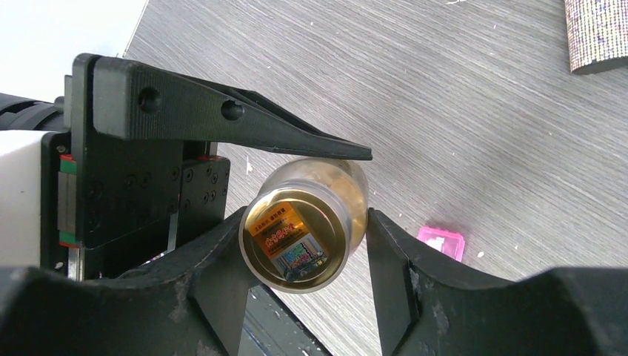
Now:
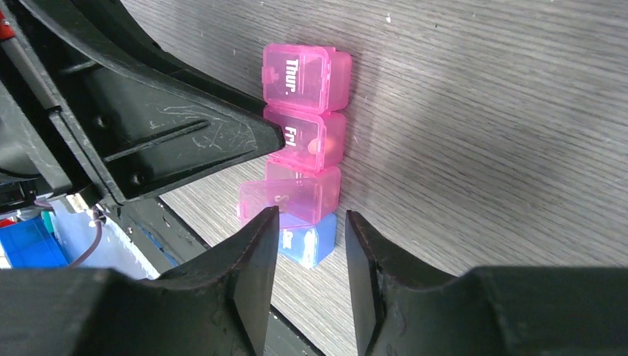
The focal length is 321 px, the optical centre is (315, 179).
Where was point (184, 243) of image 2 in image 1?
[269, 316]
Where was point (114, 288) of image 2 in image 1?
on the gripper
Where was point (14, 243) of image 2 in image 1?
out of view
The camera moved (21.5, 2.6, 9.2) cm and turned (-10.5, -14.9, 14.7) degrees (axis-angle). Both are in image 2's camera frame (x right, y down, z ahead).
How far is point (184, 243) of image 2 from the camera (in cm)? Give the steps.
Same point in image 1: (269, 316)
Lens distortion: small
Corrected for the turn = (269, 316) rotated by (10.5, 14.9, -14.7) degrees = (380, 248)
Disparity in x = 380 - 184 = 196 px
Pixels from centre = 380 - 315 = 65 px
Depth = (focal length · move right - pixels from centre · move ahead) / disparity = (321 · 21.5 - 65 · 9.2) / 196 = (6901.5 - 598) / 196 = 6303.5 / 196 = 32.2 cm
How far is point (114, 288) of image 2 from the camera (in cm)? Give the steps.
Same point in image 1: it moves with the camera, so can't triangulate
Estimated depth ≈ 3.4 cm
